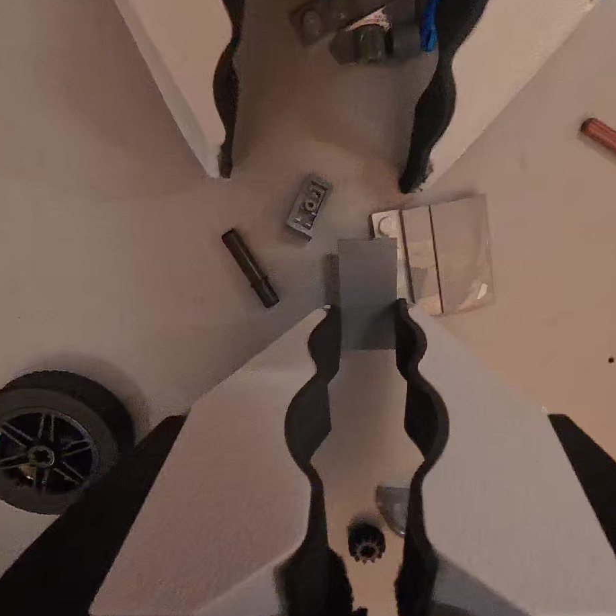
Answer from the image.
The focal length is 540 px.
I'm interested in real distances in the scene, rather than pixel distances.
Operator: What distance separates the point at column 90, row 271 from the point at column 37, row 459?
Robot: 5.7 centimeters
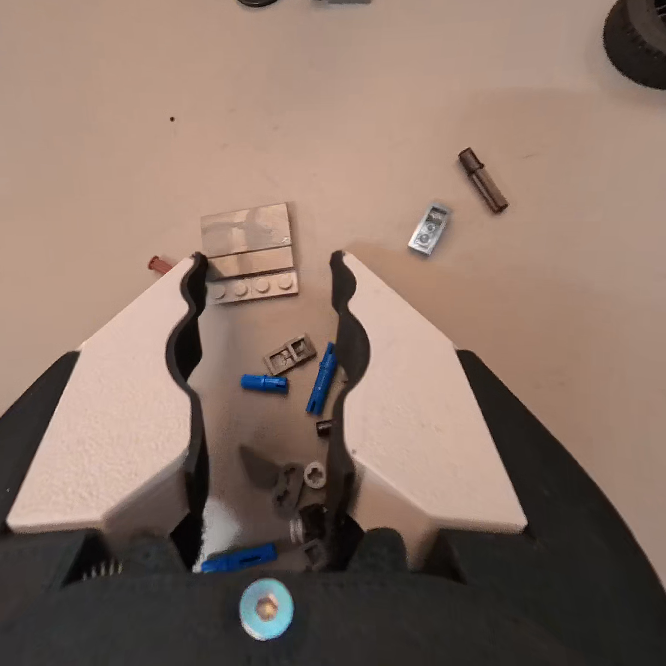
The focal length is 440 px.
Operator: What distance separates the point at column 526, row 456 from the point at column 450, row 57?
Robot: 14.8 centimeters
